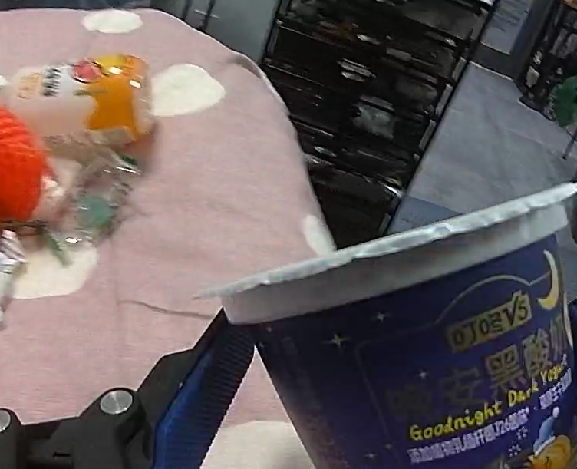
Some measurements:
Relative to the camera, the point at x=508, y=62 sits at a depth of 3.89 meters.
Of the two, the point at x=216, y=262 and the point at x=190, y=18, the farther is the point at x=190, y=18.
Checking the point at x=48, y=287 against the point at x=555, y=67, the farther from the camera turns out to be the point at x=555, y=67.
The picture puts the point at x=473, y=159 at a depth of 2.38 meters.
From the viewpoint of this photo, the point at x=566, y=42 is 3.38 meters away.
